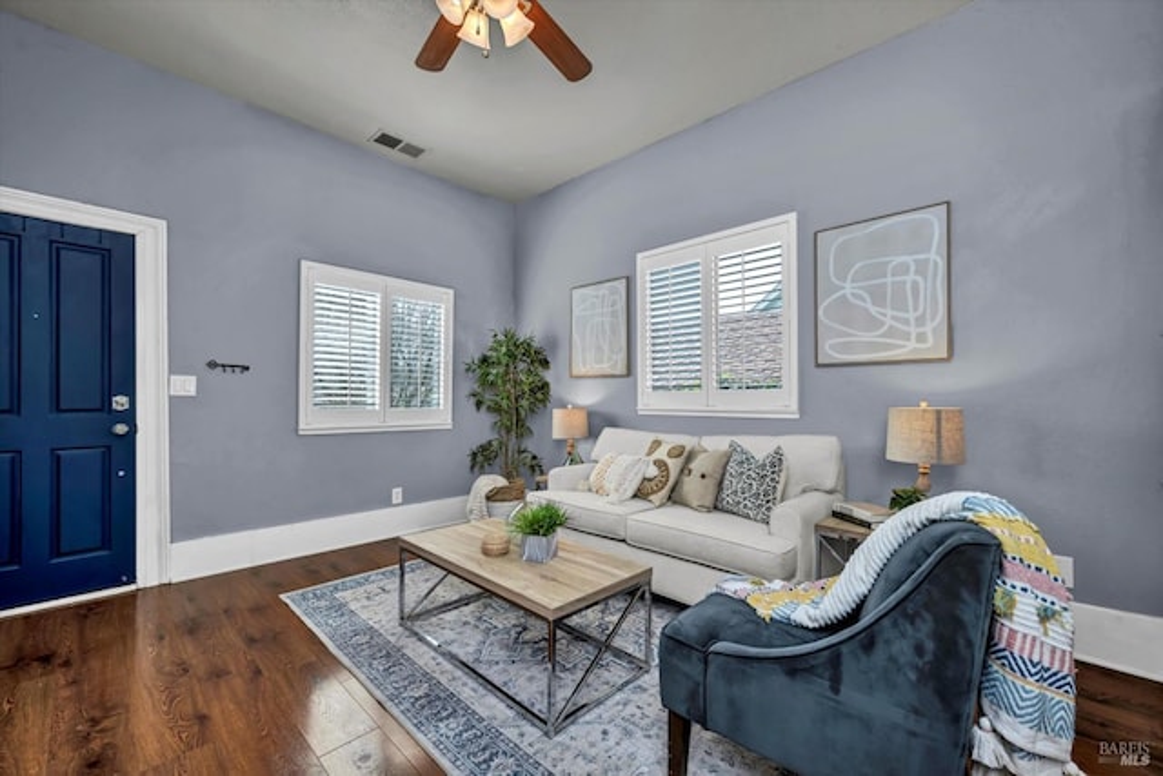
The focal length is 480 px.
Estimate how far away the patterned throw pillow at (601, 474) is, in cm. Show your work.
Opposite edges: (610, 453), (598, 494)
Physical size ≈ 30.5 cm
Size in pixels = √((610 - 598)² + (494 - 453)²) = 43 px
Distance from the camera = focal length · physical size / size in pixels = 480 · 30.5 / 43 = 340.5 cm
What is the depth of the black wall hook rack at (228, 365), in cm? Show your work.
Opposite edges: (205, 364), (250, 370)
Physical size ≈ 32.2 cm
Size in pixels = √((250 - 205)² + (370 - 364)²) = 45 px
Distance from the camera = focal length · physical size / size in pixels = 480 · 32.2 / 45 = 343.5 cm
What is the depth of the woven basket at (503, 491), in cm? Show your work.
Opposite edges: (485, 495), (525, 489)
Physical size ≈ 36.0 cm
Size in pixels = √((525 - 485)² + (495 - 489)²) = 40 px
Distance from the camera = focal length · physical size / size in pixels = 480 · 36.0 / 40 = 432.0 cm
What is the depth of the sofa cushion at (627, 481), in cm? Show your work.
Opposite edges: (637, 455), (611, 501)
Physical size ≈ 34.7 cm
Size in pixels = √((637 - 611)² + (501 - 455)²) = 53 px
Distance from the camera = focal length · physical size / size in pixels = 480 · 34.7 / 53 = 314.3 cm
